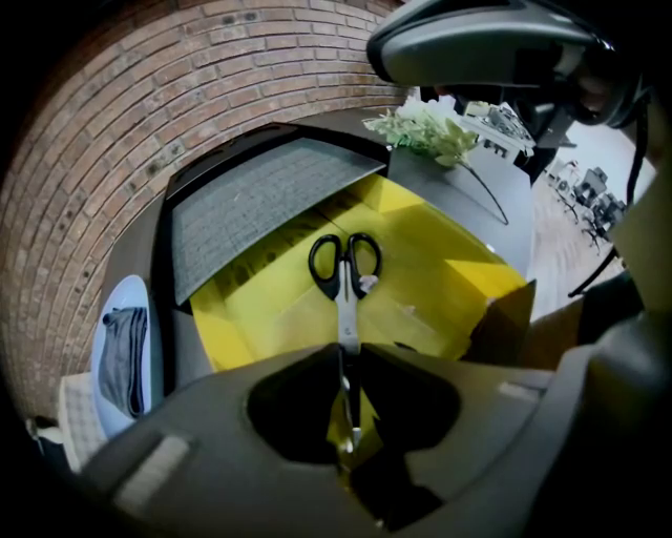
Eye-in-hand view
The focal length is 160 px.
the open yellow container at x=441, y=263 z-depth = 0.142 meters
the spot at pixel x=374, y=232 or the spot at pixel x=201, y=248 in front = the spot at pixel x=201, y=248
greater camera distance (the spot at pixel x=421, y=336, the spot at pixel x=393, y=250) = the spot at pixel x=393, y=250
range the open yellow container at x=441, y=263 to the spot at pixel x=197, y=233 = 0.220 meters
viewer distance to the spot at pixel x=267, y=305 = 0.129 meters
sensor-to-spot at pixel x=197, y=233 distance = 0.100 meters
the spot at pixel x=267, y=305 to the spot at pixel x=374, y=232 straight line = 0.126 meters
